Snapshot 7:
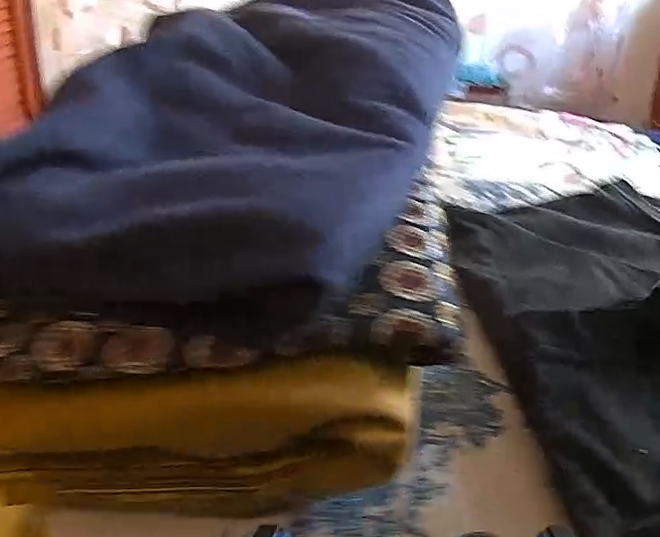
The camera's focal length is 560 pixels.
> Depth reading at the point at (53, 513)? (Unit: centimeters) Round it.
approximately 15cm
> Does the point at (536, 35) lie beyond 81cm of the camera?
yes
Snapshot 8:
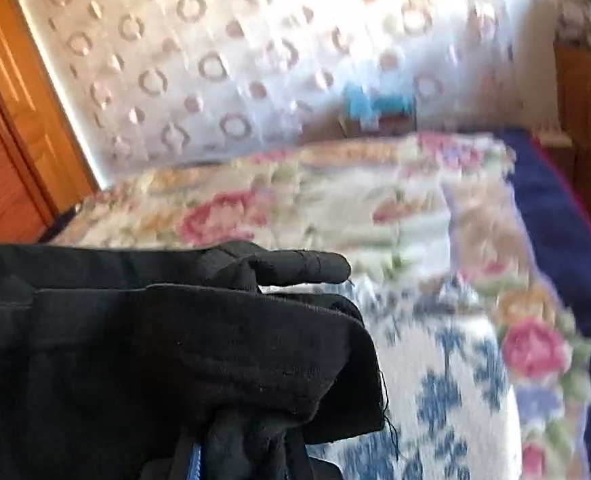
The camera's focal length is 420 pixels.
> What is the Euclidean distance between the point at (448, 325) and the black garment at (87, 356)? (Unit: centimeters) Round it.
approximately 20cm
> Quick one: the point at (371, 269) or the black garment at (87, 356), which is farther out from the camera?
the point at (371, 269)
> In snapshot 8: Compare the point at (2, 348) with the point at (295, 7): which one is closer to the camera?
the point at (2, 348)
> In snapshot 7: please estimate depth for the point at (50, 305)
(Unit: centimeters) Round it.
approximately 15cm
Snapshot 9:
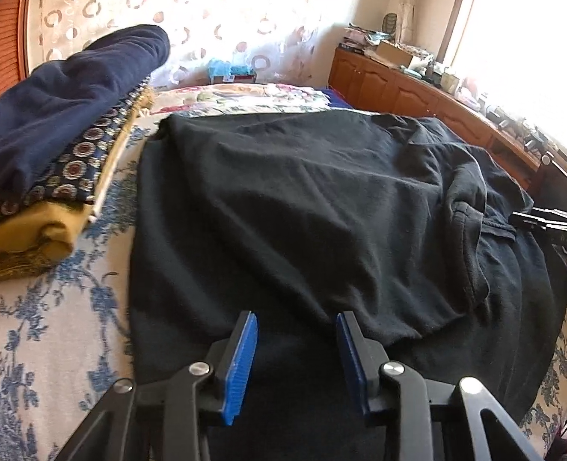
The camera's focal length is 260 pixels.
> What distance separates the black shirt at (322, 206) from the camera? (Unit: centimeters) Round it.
approximately 16cm
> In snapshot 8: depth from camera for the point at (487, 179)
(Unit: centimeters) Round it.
approximately 95cm
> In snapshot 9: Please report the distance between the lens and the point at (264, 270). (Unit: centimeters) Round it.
approximately 14cm
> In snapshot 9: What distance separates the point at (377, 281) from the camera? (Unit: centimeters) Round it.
approximately 14cm
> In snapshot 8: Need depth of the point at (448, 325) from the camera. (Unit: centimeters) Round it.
approximately 24cm
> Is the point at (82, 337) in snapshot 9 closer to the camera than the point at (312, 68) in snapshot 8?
yes
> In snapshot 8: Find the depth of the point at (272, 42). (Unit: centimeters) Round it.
approximately 175cm
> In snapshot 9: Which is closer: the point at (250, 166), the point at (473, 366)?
the point at (473, 366)
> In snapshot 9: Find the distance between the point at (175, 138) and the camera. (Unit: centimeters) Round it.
approximately 21cm
